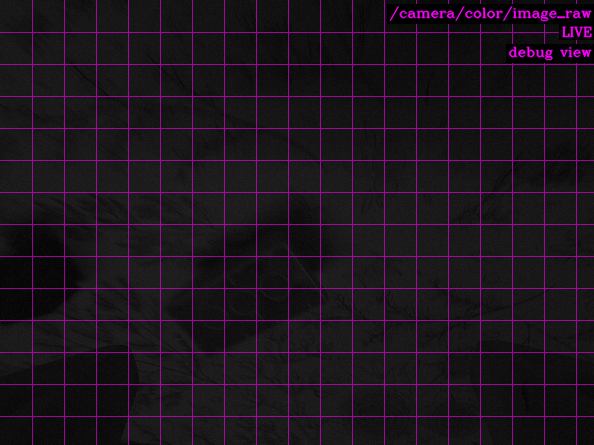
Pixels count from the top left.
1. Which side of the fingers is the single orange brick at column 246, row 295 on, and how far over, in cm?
Left: 2.3cm
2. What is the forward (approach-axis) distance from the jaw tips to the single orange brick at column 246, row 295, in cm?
Around 5.2cm
